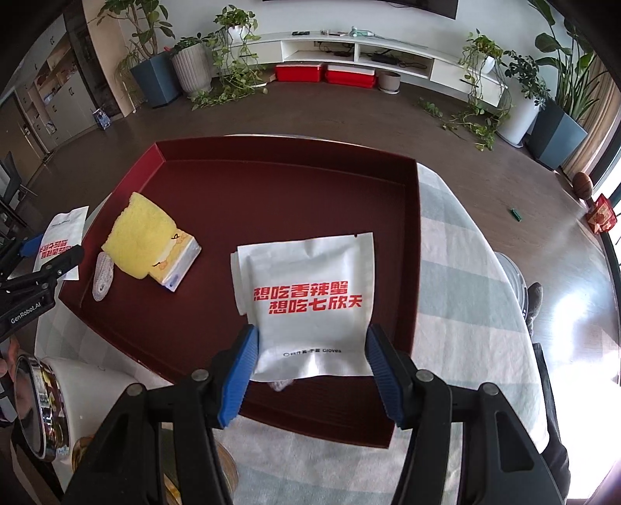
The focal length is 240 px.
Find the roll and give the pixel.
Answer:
(102, 276)

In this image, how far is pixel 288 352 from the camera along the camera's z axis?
12.2 centimetres

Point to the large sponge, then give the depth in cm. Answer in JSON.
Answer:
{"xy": [139, 237], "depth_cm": 16.5}

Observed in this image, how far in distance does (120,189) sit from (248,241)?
0.691 ft

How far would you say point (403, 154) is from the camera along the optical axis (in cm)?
95.8

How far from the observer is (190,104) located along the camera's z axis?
4.462 ft

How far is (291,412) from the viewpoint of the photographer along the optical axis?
0.503 ft

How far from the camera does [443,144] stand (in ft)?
3.30

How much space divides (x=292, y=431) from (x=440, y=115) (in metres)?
1.72

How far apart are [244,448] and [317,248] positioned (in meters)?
0.16

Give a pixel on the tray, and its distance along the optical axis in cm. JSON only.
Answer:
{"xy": [411, 218], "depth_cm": 19.9}

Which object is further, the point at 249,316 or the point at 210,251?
the point at 210,251

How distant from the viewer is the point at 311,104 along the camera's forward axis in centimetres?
118.6

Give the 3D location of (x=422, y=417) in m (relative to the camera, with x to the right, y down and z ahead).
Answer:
(0.033, 0.044, 0.055)

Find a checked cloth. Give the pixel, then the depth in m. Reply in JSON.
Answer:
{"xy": [458, 272], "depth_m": 0.199}

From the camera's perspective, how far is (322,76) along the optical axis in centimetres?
134.6

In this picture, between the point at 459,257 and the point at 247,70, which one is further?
the point at 247,70

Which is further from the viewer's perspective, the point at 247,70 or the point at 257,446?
the point at 247,70

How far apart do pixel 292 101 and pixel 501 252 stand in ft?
4.59

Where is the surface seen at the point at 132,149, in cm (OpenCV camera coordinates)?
(-128.5, -86.2, 118.2)

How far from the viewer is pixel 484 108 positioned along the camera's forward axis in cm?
98.1
